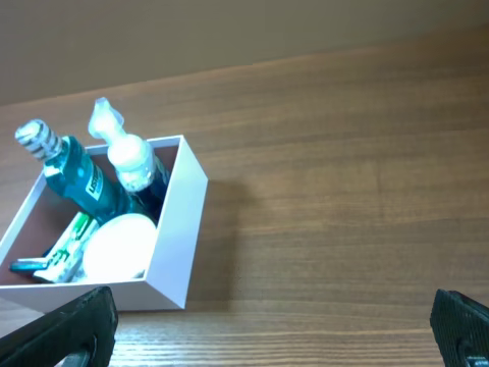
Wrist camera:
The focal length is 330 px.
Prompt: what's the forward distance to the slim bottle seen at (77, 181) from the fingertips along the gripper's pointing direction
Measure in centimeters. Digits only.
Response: 26.7

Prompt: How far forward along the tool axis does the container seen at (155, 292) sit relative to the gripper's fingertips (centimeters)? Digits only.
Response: 18.2

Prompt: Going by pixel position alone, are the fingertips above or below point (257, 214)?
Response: below

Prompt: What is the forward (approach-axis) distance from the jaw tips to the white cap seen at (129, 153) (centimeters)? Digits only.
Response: 27.2

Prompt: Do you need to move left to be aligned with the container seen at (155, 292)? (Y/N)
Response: Y

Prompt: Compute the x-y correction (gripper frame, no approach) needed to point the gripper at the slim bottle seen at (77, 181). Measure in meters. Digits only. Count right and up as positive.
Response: (-0.235, -0.084)

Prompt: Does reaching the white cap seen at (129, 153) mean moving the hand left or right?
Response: left

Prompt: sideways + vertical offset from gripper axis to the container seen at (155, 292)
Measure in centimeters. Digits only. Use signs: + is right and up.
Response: (-12.8, -16.6)

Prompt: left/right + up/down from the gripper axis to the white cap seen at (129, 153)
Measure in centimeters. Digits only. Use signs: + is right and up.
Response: (-17.1, -5.1)

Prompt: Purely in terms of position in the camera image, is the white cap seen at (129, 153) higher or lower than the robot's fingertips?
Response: higher

